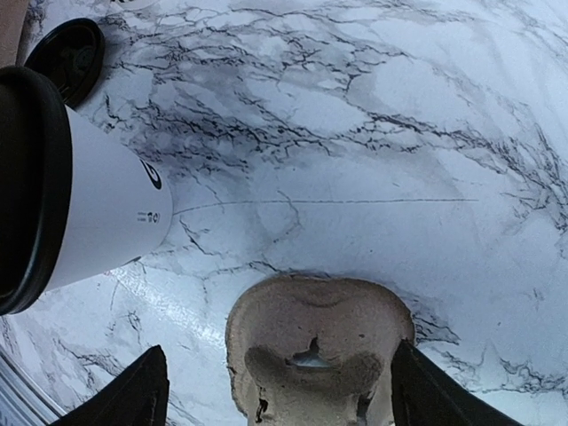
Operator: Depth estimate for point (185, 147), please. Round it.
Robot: 18cm
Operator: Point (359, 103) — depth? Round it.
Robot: 17cm
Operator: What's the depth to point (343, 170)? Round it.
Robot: 17cm
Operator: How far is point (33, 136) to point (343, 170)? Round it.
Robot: 15cm
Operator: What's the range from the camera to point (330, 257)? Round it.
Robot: 16cm
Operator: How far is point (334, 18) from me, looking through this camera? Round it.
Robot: 17cm
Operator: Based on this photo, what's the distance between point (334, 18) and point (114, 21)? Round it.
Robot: 18cm
